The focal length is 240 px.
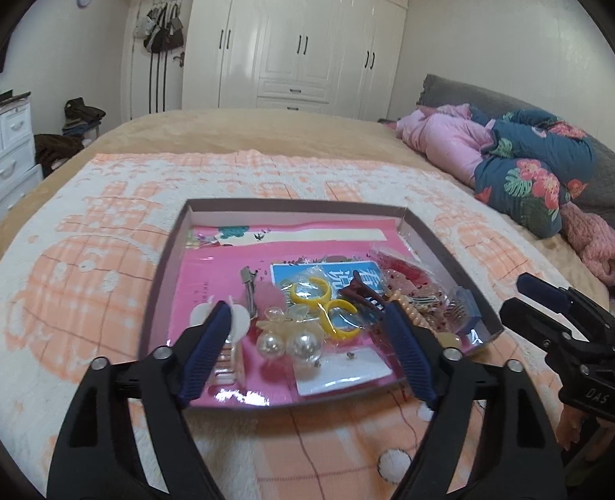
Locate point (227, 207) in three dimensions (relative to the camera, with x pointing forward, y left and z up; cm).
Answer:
(27.6, 9.6, 5.0)

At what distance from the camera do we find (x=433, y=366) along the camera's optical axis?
0.066 metres

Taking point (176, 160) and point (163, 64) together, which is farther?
point (163, 64)

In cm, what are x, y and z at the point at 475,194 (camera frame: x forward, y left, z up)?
(62.4, -53.6, 17.5)

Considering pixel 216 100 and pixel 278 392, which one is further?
pixel 216 100

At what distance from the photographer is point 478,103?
1172 millimetres

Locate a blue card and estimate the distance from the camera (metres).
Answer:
[346, 270], 0.256 metres

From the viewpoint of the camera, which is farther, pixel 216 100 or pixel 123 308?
pixel 216 100

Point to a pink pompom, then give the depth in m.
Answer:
[267,294], 0.180 m

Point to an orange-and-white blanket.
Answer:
(91,268)

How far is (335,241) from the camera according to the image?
0.299 meters

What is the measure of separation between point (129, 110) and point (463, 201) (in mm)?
3491

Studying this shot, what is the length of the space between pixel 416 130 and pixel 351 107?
6.006 feet

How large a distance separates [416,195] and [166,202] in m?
0.469

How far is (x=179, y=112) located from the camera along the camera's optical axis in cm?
109.6

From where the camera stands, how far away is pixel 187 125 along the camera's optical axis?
0.801 m

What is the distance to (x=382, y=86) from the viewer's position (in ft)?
7.525

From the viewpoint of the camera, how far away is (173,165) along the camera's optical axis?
42.2 cm

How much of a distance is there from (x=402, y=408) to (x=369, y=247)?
200 millimetres

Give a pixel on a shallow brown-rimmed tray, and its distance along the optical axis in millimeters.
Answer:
(165, 268), 183 millimeters

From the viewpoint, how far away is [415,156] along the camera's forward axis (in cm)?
90.5
